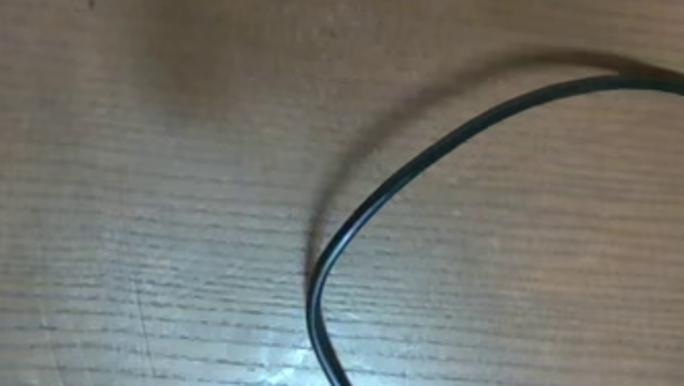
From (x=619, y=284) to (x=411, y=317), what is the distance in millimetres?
73

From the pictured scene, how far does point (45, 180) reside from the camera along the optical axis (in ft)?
0.662

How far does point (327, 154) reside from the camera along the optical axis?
0.680 feet

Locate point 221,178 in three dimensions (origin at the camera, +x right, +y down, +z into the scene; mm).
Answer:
(-37, -4, 206)

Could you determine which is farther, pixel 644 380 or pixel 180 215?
pixel 644 380

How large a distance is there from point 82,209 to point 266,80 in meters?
0.068

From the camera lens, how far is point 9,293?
20.7 cm

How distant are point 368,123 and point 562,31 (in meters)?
0.066

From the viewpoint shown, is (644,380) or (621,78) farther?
(644,380)

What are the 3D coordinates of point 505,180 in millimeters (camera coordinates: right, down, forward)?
(53, -4, 213)

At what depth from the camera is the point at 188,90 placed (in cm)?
20.1

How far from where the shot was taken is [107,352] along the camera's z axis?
8.39 inches

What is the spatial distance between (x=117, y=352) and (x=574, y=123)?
0.165 metres

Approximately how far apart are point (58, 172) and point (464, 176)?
0.124 m

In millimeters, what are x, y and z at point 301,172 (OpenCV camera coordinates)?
(-12, -6, 208)

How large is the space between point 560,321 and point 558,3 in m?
0.104

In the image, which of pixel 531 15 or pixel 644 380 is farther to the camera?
pixel 644 380

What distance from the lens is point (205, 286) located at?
0.695 ft

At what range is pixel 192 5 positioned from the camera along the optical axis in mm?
196

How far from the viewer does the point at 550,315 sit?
223mm

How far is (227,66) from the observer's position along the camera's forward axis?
20.0 cm
